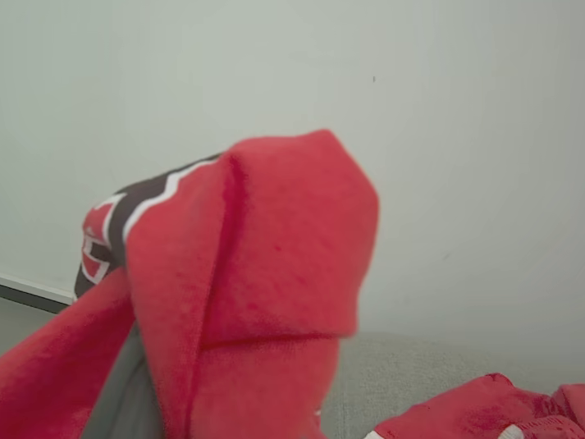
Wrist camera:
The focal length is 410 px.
Taking depth into account, what's the distance between the spot at <421, 295> and the spot at <63, 39>? Round it.
=> 73 cm
What's the depth to the spot at <354, 114>? Round it.
=> 62 cm
Work out how far the spot at <100, 152> is from the camera's viewpoint. Round it.
=> 68 cm
Compare the depth of the spot at <2, 203> and the spot at <224, 43>; which is closer to the camera?
=> the spot at <224, 43>
How far off is the spot at <63, 39> from whoever took this picture? Round it.
=> 61 cm
What's the distance to the spot at <421, 295> from the camera position? Round it.
=> 72 cm
Please tell me the depth of the spot at <550, 150> as seen from the camera. Round it.
=> 62 cm
